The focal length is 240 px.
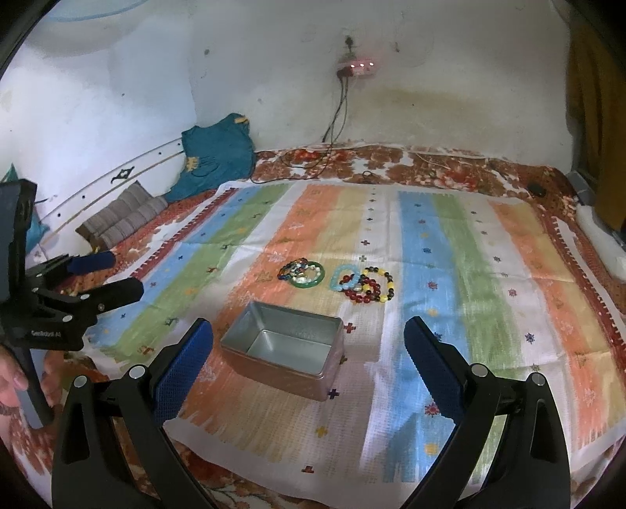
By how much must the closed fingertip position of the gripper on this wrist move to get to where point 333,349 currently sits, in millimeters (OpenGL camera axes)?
(25, -76, -145)

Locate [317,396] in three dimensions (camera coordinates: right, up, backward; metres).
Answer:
(0.007, -0.173, -0.262)

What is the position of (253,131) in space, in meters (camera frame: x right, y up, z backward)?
(-0.326, 0.692, -1.179)

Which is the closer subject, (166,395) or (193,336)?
(166,395)

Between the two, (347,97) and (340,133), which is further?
(340,133)

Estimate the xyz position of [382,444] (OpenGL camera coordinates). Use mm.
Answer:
(81, -218, -207)

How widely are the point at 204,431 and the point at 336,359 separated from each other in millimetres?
204

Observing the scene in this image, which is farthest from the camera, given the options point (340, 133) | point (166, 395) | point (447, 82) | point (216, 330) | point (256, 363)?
point (340, 133)

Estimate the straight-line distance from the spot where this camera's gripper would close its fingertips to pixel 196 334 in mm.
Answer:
63

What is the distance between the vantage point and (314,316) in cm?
31.8

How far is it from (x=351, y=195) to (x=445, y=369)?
735 mm

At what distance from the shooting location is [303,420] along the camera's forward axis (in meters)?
0.247

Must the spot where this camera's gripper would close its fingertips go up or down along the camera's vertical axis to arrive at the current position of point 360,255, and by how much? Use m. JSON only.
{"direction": "up", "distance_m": 0.039}

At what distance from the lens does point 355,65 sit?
778mm

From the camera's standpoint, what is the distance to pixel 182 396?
72mm

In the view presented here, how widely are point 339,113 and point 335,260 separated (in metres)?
0.837

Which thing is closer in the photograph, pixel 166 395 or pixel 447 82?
pixel 166 395

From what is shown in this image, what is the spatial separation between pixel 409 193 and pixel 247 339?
0.679 meters

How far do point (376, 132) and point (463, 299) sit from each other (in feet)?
2.944

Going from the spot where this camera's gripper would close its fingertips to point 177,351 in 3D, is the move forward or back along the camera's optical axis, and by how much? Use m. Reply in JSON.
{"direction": "back", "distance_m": 0.050}

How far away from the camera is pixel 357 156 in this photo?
0.997 m

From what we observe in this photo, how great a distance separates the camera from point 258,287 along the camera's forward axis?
1.521 feet

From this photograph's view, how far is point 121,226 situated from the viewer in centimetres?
70.7

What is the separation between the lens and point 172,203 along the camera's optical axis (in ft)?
3.006

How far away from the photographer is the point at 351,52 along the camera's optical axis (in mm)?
760

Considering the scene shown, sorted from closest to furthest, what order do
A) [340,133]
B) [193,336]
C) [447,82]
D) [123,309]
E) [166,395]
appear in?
1. [166,395]
2. [193,336]
3. [123,309]
4. [447,82]
5. [340,133]

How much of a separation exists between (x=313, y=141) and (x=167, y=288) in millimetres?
971
